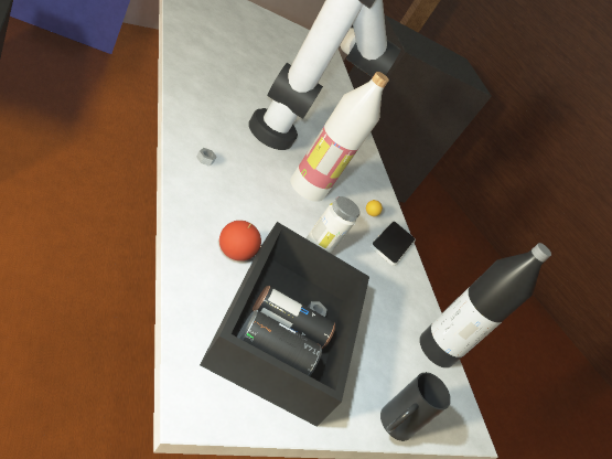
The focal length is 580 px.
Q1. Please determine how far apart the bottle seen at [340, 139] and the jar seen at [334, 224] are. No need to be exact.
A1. 20 cm

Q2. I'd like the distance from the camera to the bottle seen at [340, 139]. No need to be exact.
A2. 119 cm

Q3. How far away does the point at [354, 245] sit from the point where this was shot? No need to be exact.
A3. 125 cm

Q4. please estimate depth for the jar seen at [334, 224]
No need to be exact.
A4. 108 cm

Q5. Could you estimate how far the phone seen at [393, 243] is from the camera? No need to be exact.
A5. 132 cm

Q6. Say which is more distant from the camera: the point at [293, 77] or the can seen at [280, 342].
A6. The point at [293, 77]

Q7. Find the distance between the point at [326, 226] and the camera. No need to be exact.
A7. 109 cm

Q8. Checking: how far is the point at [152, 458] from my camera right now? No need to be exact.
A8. 167 cm

